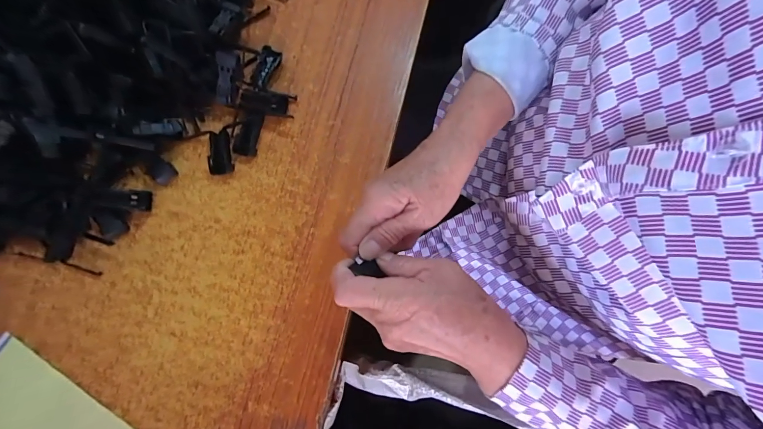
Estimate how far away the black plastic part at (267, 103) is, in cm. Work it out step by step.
Edges: (241, 90), (296, 101)
Real size ≈ 5.8 cm
Size in the image = √((296 − 241)² + (101 − 90)²) = 56 px
Focal length ≈ 340 px
Depth = focal length × real size ÷ size in the image = 340 × 5.8 ÷ 56 = 35.2 cm
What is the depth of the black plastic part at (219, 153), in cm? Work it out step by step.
Edges: (222, 128), (227, 174)
Real size ≈ 4.7 cm
Size in the image = √((227 − 222)² + (174 − 128)²) = 46 px
Depth = focal length × real size ÷ size in the image = 340 × 4.7 ÷ 46 = 34.7 cm
